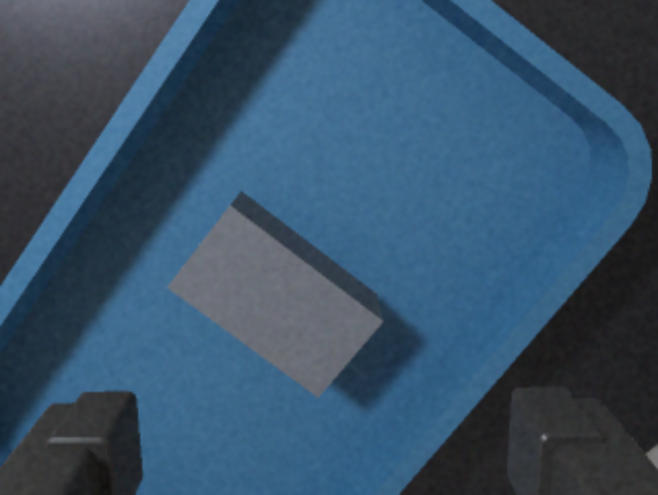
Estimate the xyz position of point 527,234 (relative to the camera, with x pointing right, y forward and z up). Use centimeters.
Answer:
(7.8, 26.5, 0.6)

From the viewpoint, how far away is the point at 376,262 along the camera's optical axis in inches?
10.53

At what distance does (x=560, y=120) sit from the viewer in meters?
0.254

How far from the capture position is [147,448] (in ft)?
0.944

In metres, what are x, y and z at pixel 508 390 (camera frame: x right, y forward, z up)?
(0.075, 0.285, -0.060)

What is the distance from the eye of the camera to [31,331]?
27.4 cm

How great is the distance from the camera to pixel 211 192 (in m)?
0.260

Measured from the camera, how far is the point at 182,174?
25.8cm

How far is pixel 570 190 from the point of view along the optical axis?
0.260 m

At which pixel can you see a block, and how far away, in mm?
[279, 295], 238 mm

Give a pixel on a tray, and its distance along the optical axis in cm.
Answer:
(362, 166), 25.8 cm

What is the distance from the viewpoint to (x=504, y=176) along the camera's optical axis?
259 millimetres
